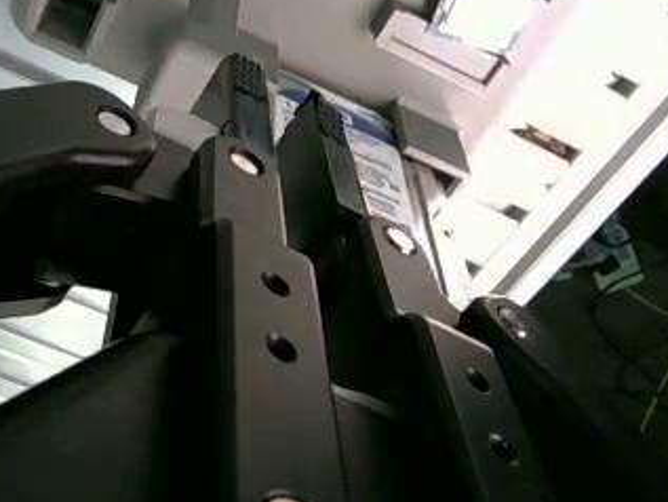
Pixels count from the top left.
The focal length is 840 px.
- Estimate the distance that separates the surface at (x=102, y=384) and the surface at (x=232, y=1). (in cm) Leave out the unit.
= 19.4
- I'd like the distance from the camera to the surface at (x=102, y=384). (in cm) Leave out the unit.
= 7.8
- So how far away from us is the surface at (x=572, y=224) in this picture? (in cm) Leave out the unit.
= 44.2
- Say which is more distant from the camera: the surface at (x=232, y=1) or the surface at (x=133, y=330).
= surface at (x=232, y=1)
